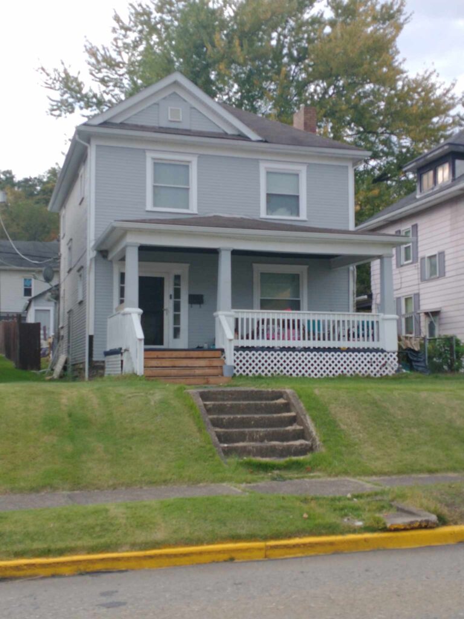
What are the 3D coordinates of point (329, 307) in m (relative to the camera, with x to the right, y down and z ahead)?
(2.65, -0.04, 20.34)

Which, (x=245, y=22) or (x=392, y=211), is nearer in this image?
(x=392, y=211)

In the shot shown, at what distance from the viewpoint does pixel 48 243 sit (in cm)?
5469

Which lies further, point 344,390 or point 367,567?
point 344,390

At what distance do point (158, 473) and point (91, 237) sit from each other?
33.5ft

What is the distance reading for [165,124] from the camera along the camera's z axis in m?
19.6

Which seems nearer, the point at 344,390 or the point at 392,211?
the point at 344,390

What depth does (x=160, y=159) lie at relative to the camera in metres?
19.2

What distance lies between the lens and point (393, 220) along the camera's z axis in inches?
1120

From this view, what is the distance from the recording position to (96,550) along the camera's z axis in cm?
666

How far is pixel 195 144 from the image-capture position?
19.3 m

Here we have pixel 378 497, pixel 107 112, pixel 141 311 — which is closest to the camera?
pixel 378 497

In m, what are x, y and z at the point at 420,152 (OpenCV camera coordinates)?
(9.37, -7.81, 37.22)

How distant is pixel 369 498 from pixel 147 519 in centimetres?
267

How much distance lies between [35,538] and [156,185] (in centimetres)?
1339

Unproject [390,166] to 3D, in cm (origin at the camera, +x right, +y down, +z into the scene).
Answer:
(795, -716, 3759)

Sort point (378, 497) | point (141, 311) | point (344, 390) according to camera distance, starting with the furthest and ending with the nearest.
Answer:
point (141, 311) → point (344, 390) → point (378, 497)

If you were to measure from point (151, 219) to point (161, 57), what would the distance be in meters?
20.8

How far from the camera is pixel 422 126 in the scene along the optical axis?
36.7 m

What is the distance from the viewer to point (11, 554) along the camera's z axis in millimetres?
6488

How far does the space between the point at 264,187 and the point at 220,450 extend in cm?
1091

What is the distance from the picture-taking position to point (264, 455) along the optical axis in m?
10.8

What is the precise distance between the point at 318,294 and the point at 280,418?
29.2 ft
